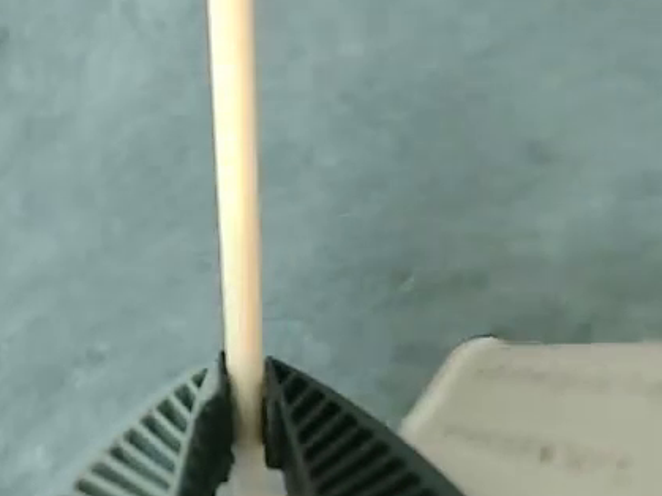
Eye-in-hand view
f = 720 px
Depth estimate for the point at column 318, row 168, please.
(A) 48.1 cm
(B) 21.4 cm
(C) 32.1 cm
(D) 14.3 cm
(C) 32.1 cm
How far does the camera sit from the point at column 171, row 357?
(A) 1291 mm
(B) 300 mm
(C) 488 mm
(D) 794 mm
(B) 300 mm
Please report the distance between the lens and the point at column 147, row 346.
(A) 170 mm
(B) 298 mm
(B) 298 mm
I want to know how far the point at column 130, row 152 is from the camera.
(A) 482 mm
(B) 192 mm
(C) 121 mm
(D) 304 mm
(D) 304 mm
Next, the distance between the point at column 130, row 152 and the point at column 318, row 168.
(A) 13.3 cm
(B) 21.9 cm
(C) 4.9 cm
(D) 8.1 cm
(D) 8.1 cm
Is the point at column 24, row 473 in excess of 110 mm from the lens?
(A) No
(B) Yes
(B) Yes
